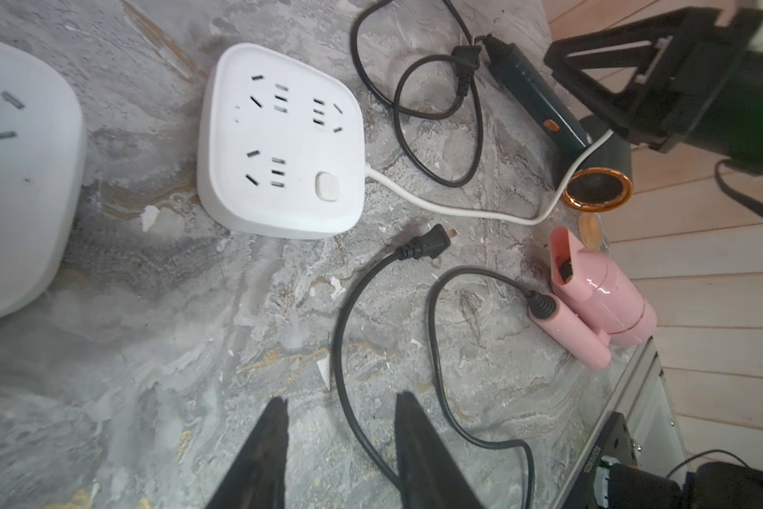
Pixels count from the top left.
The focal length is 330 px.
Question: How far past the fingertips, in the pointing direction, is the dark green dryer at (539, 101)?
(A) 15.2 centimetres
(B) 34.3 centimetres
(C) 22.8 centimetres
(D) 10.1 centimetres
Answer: (B)

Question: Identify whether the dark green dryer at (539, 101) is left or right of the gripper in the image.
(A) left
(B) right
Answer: (B)

